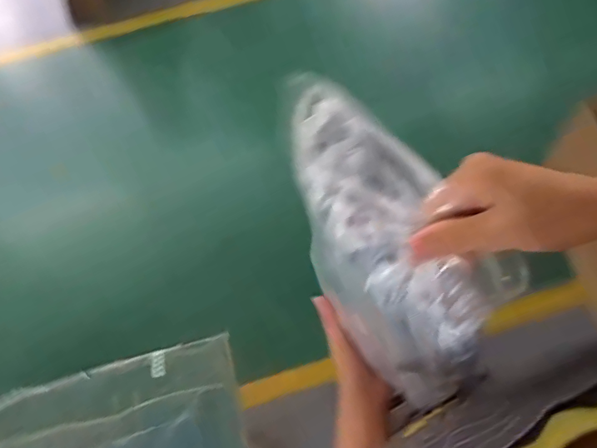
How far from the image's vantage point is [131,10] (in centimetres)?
248.5

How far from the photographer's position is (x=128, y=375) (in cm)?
62.6

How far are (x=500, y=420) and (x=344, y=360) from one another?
0.239 m

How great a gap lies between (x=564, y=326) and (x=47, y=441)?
3.567 ft

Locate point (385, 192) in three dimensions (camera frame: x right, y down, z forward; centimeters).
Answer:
(5.9, -2.1, 33.2)

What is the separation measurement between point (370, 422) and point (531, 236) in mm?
291

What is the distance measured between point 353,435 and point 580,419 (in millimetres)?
270

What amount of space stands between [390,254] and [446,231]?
0.061 m

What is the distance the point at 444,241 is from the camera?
0.282 m

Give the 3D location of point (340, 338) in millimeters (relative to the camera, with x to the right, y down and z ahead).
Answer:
(45, 122, 518)

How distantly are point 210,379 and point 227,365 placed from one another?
0.027 m

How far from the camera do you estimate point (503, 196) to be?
0.274 m

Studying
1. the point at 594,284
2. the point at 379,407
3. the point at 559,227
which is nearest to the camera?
the point at 559,227

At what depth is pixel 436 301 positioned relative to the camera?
300 mm

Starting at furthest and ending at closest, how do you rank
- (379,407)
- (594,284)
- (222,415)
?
(594,284), (222,415), (379,407)

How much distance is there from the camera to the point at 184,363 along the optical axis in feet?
2.026

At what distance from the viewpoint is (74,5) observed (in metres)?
1.992

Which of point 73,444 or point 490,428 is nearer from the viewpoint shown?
point 490,428

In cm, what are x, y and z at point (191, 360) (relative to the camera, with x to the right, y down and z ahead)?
(-13.2, 17.1, 61.7)

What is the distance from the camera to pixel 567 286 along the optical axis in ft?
3.665

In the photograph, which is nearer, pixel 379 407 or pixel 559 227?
pixel 559 227

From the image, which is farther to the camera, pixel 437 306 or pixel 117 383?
pixel 117 383

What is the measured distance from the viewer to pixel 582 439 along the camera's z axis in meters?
0.233
